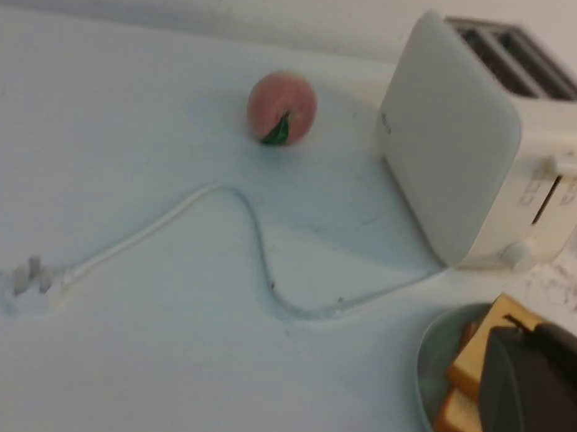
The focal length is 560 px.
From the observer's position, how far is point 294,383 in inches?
16.03

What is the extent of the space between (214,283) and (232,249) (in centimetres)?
4.4

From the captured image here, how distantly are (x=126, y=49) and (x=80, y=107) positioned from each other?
152 mm

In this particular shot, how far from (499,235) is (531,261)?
0.06m

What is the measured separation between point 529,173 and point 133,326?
0.33m

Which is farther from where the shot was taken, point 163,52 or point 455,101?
point 163,52

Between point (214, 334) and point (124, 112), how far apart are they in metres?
0.30

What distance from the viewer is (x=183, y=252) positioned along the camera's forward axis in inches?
18.92

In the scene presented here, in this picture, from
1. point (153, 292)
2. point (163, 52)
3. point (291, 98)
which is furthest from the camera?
point (163, 52)

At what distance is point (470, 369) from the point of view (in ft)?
1.26

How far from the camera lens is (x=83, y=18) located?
749 mm

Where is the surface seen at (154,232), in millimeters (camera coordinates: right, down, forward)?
(-116, 14, 490)

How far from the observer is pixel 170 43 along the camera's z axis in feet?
2.49

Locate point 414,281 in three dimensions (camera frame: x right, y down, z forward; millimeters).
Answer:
(117, 61, 516)

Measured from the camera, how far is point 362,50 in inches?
33.41

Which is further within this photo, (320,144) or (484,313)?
(320,144)

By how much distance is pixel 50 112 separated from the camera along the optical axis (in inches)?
22.88

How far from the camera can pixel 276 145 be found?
0.62 m

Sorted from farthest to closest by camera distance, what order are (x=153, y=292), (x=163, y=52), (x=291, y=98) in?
(x=163, y=52) > (x=291, y=98) > (x=153, y=292)

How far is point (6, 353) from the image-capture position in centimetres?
37.5

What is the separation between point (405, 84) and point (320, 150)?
13.2 cm

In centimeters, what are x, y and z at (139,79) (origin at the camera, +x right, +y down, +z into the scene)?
(-17.5, -16.1, 67.2)
